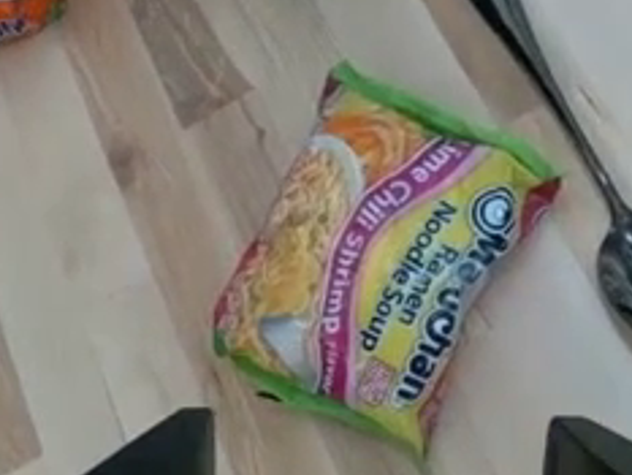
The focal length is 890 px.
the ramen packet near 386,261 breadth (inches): 3.8
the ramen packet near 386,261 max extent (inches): 5.4
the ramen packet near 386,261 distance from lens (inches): 13.9
